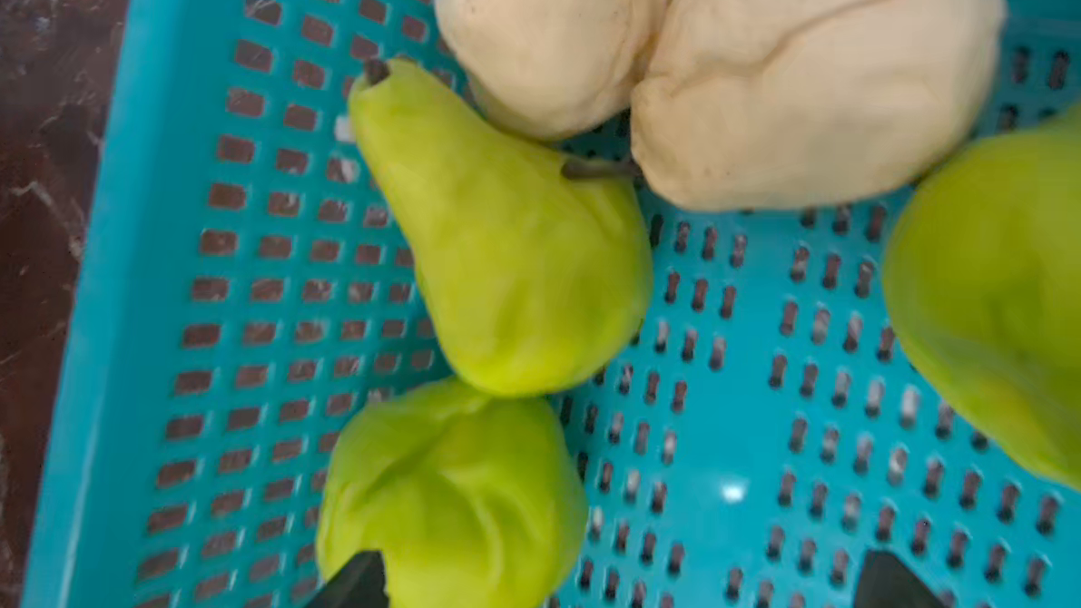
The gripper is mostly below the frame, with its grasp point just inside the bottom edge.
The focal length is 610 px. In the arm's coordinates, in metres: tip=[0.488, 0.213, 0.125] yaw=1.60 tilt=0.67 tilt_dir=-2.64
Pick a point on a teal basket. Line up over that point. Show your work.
Teal basket: at (742, 416)
Going straight down, the gripper lands at: (729, 455)
Gap right in the picture ≈ 0.004 m
Gap up in the picture ≈ 0.011 m
Picture right, in the arm's axes = (cos(yaw), sin(yaw)) = (cos(1.60), sin(1.60)) = (-0.029, 1.000)
Picture up, in the arm's axes = (-sin(yaw), cos(yaw)) = (-1.000, -0.029)
Move = gap right · picture right + gap up · picture up = 0.004 · (-0.029, 1.000) + 0.011 · (-1.000, -0.029) = (-0.011, 0.004) m
Target = tip + move = (0.488, 0.213) + (-0.011, 0.004) = (0.477, 0.217) m
Distance to move = √((-0.011)² + 0.004²) = 0.012 m
Already lined up (within 0.02 m)? 0.012 < 0.02, so yes
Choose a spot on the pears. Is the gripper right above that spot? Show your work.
Pears: at (505, 255)
Going straight down, the gripper lands at: (729, 455)
Gap right in the picture ≈ -0.042 m
Gap up in the picture ≈ 0.051 m
Picture right, in the arm's axes = (cos(yaw), sin(yaw)) = (cos(1.60), sin(1.60)) = (-0.029, 1.000)
Picture up, in the arm's axes = (-sin(yaw), cos(yaw)) = (-1.000, -0.029)
Move = gap right · picture right + gap up · picture up = -0.042 · (-0.029, 1.000) + 0.051 · (-1.000, -0.029) = (-0.050, -0.043) m
Target = tip + move = (0.488, 0.213) + (-0.050, -0.043) = (0.438, 0.170) m
Distance to move = √((-0.050)² + (-0.043)²) = 0.066 m
Lined up (within 0.02 m)? 0.066 ≥ 0.02, so no
